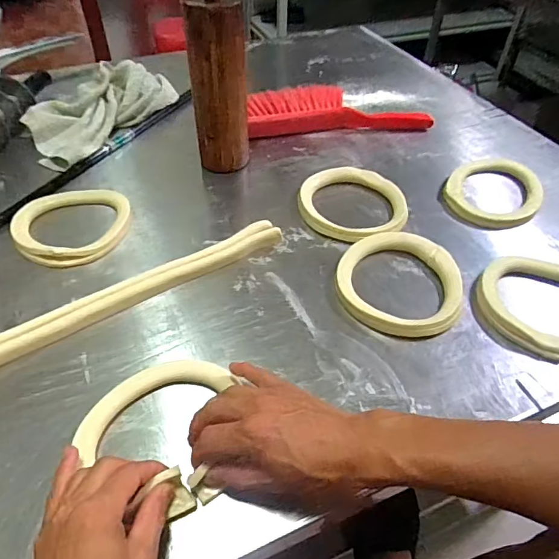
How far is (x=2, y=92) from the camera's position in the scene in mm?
776

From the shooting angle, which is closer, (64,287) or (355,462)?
(355,462)

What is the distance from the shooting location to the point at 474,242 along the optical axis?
60.4cm

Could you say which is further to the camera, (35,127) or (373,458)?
(35,127)

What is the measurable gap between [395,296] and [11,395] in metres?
0.435

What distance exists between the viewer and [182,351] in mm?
494

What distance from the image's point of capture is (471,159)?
0.748m

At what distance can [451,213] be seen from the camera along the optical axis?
67.3cm

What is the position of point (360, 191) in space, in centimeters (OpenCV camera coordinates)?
(12.5, -13.7, 70.4)

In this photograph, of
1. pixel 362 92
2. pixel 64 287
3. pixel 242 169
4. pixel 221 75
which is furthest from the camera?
pixel 362 92

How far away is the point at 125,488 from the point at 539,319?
533 millimetres

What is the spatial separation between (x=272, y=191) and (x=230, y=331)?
0.291 meters

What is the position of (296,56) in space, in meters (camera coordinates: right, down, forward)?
(0.045, -0.608, 1.232)

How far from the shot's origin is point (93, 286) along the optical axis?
0.562 metres

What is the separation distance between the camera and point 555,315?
57.4 centimetres

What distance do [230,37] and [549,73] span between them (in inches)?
90.54

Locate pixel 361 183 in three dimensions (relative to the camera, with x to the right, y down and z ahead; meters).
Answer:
(0.128, -0.151, 0.708)

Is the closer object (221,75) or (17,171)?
(221,75)

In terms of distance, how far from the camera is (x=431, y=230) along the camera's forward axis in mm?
652

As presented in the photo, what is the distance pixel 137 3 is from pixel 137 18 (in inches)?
2.71

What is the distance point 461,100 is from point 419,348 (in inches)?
26.42

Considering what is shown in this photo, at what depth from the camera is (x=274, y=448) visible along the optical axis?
33.7cm

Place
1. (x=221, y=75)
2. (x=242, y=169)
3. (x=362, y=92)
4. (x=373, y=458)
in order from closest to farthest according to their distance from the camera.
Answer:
(x=373, y=458) → (x=221, y=75) → (x=242, y=169) → (x=362, y=92)
